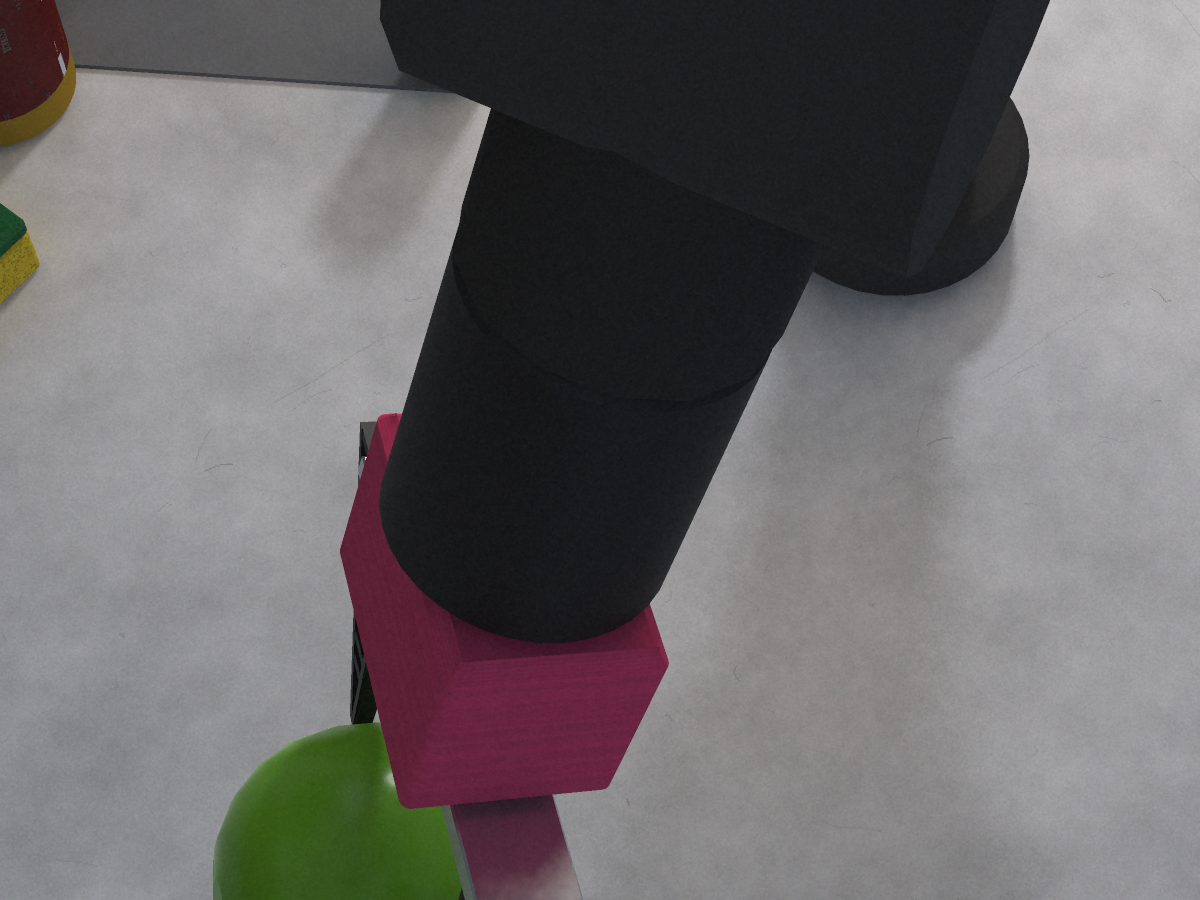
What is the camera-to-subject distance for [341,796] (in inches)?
19.66

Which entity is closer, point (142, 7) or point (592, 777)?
point (592, 777)

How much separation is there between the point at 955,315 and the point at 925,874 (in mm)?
213

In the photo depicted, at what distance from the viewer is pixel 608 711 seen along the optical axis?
42.7 cm

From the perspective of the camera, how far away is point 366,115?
2.885 ft

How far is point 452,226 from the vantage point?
85.7 centimetres

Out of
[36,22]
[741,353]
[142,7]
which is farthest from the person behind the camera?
[142,7]

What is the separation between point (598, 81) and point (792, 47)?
0.097 feet

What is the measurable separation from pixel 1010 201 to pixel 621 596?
1.510ft

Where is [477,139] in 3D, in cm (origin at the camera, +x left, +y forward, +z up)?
(4.7, 87.5, 11.9)

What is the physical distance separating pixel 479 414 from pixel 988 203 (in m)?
0.48

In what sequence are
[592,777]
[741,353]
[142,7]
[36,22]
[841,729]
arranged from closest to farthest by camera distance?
[741,353], [592,777], [841,729], [36,22], [142,7]

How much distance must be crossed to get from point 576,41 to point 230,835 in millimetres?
262

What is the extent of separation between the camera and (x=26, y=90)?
84.7 centimetres

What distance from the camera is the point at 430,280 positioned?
2.776 ft

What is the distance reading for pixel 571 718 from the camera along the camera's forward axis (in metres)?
0.42

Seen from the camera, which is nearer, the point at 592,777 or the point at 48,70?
the point at 592,777

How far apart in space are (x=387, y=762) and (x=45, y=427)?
13.83 inches

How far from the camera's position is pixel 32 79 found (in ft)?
2.77

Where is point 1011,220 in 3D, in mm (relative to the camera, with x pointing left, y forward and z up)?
(-152, 845, 85)

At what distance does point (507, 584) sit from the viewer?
1.303 ft

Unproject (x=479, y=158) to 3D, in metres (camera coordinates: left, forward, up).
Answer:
(0.019, 0.362, 0.046)
